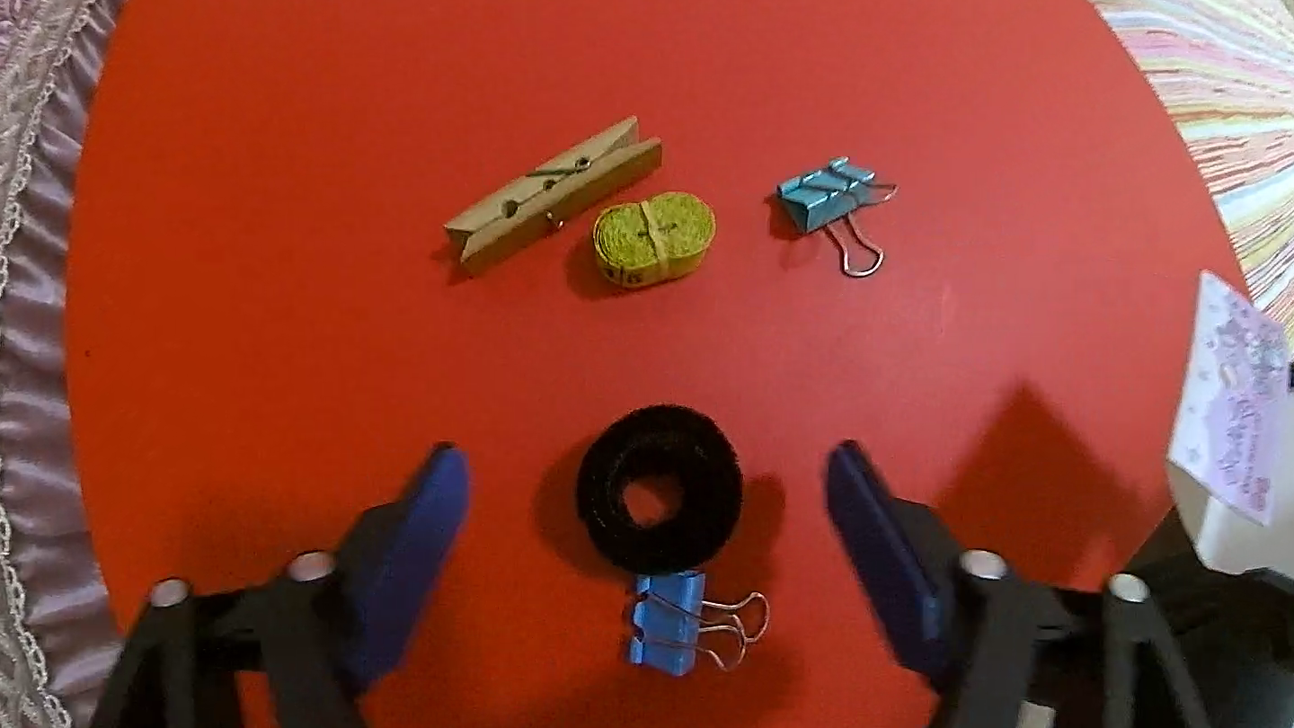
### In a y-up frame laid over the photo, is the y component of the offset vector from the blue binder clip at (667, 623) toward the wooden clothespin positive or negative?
positive

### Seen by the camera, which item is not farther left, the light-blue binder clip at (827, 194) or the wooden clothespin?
the light-blue binder clip

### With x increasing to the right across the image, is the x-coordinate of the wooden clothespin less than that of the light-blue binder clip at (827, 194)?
yes

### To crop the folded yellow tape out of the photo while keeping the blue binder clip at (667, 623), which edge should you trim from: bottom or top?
top

